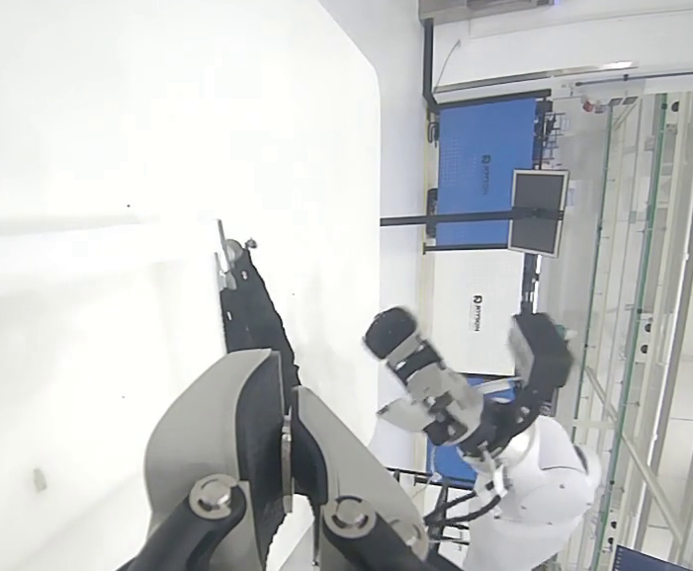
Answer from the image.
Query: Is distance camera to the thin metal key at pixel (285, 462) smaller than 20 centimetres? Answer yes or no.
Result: Yes.
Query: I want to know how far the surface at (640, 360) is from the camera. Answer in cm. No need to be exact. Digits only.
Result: 498
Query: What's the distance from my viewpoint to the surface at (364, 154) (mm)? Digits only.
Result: 740
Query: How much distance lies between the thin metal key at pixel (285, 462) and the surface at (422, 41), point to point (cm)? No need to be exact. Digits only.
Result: 503
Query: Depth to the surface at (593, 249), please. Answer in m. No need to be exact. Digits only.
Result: 5.00
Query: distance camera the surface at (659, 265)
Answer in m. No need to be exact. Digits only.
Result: 4.87
